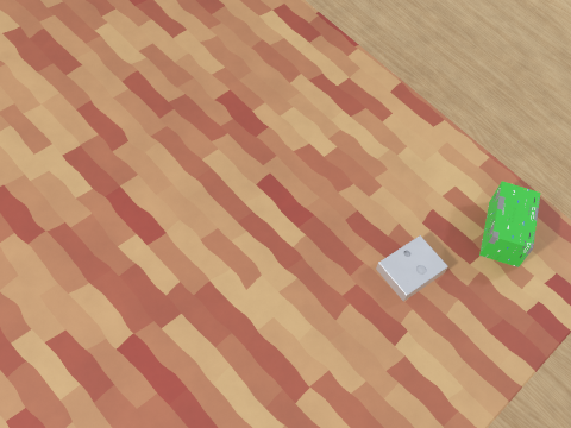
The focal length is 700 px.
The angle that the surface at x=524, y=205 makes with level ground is 0 deg.
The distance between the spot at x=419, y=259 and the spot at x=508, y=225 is 113 millimeters.
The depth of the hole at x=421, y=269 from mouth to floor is 3 millimeters.
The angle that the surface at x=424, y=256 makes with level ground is 0 deg.
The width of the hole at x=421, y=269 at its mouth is 12 millimeters.
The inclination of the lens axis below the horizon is 58 deg.
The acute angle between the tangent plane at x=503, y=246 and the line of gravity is 1 deg.
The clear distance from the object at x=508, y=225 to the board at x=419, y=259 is 53 millimeters.
